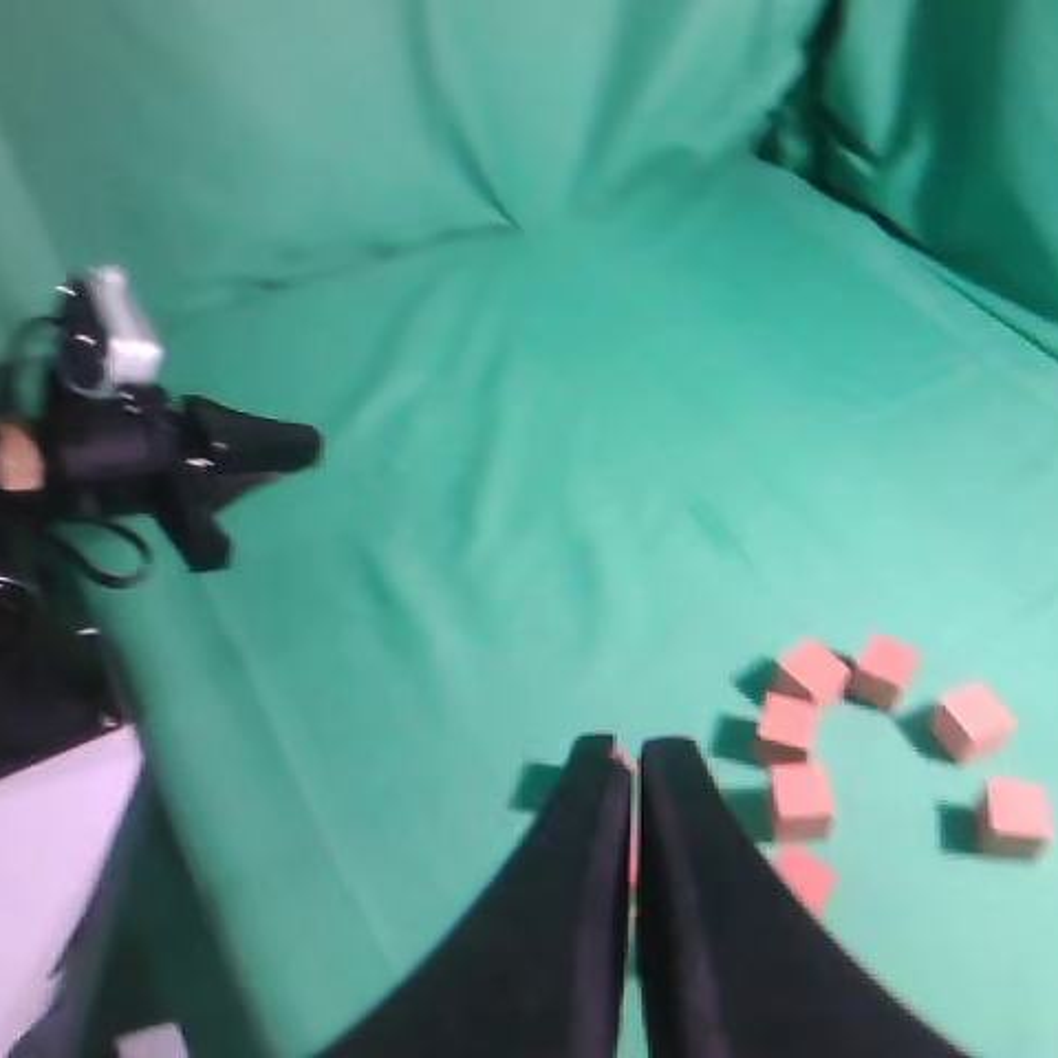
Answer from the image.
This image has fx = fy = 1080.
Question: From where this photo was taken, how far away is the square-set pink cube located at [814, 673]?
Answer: Looks like 63.0 centimetres.

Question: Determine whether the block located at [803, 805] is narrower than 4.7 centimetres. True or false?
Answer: true

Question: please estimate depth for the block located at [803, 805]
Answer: The camera is 56.2 centimetres from the block located at [803, 805].

